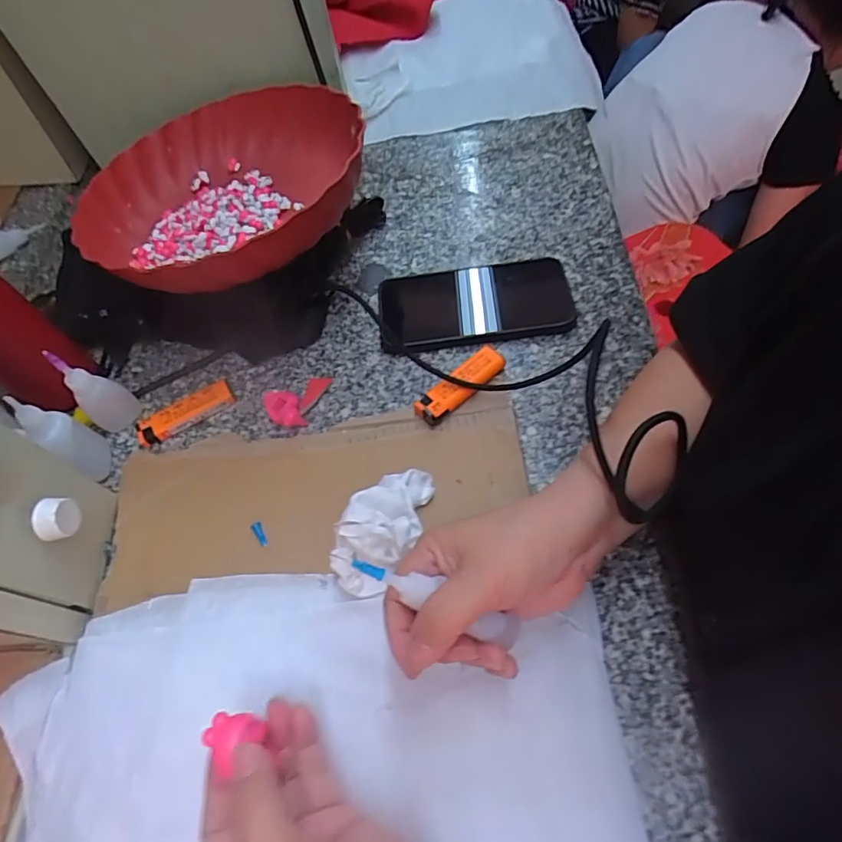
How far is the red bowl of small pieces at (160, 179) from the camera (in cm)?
44.4
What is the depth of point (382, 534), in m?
0.324
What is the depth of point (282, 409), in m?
0.406
